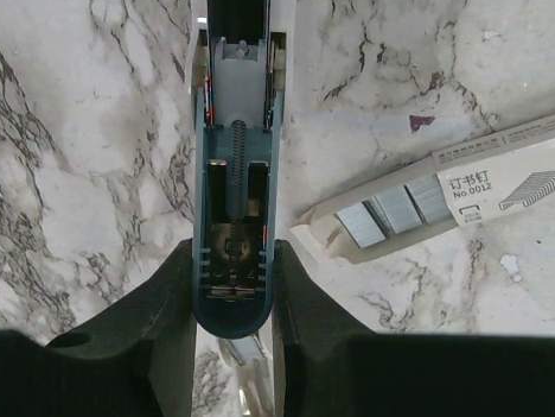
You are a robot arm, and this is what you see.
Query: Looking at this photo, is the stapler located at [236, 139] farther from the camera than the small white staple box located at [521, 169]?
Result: No
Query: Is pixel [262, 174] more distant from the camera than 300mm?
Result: No
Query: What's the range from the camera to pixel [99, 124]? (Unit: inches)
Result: ~7.5in
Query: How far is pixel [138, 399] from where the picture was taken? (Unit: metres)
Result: ~0.068m
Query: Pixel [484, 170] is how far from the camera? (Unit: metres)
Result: ~0.169m
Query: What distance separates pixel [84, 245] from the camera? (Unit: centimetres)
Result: ~23.2cm
